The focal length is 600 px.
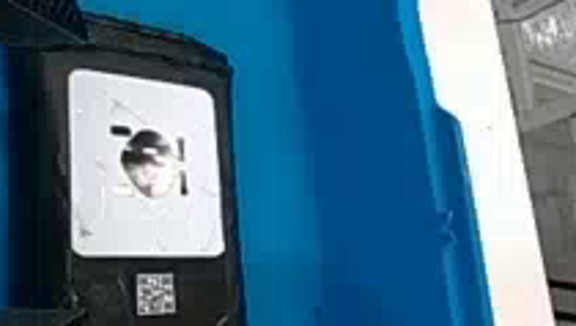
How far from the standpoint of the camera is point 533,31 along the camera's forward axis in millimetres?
2223

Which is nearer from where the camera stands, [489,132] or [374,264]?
[374,264]

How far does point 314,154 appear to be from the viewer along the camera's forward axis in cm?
28.9

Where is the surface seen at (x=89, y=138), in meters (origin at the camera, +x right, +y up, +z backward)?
(-0.067, 0.008, -0.202)

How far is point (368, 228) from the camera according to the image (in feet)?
0.86

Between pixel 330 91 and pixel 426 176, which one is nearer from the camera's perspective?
pixel 426 176

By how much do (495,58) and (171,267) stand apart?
32.1 cm

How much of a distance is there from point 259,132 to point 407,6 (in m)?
0.09

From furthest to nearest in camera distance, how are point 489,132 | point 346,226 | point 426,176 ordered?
point 489,132
point 346,226
point 426,176

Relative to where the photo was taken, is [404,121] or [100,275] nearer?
[100,275]

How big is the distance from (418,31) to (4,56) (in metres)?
0.17

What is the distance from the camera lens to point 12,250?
202 millimetres

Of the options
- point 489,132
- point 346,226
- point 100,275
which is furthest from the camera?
point 489,132

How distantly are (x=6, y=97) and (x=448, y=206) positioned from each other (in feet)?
0.57

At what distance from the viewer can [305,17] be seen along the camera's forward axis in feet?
0.98

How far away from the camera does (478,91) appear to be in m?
0.41

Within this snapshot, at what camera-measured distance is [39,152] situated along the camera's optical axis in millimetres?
196

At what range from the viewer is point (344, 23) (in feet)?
0.93

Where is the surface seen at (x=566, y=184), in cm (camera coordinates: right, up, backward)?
(95.6, -7.6, -202.9)

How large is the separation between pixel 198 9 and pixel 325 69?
0.215 feet

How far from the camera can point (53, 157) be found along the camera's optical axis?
19.5cm

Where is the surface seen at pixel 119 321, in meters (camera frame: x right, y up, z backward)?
(-0.055, -0.052, -0.194)

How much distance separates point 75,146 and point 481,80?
0.31 m
